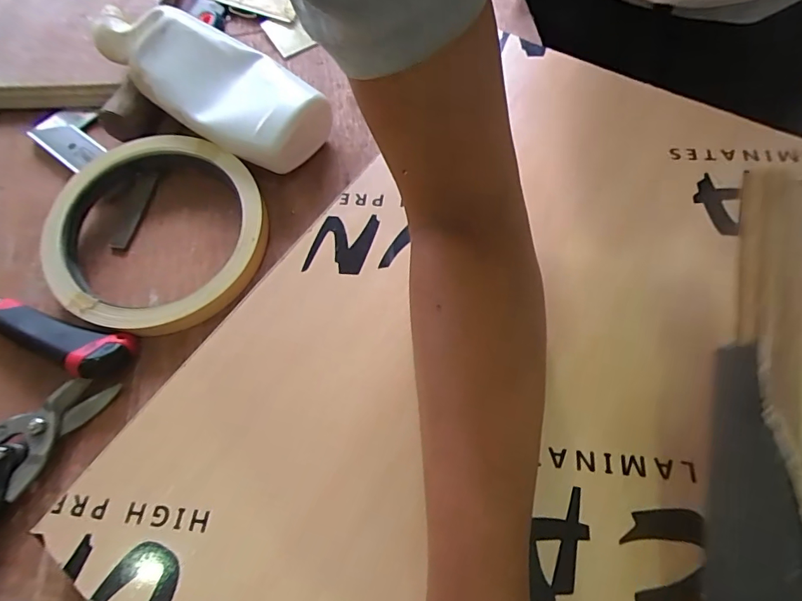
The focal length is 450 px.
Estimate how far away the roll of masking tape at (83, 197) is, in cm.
39.8
